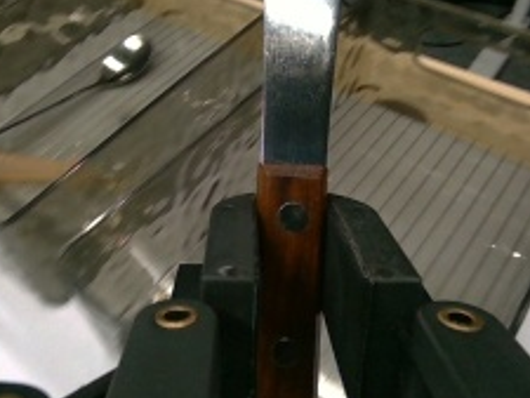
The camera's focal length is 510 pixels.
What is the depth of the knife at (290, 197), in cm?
8.9
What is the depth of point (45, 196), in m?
0.225
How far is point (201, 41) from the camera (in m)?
0.418
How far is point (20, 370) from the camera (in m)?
0.254
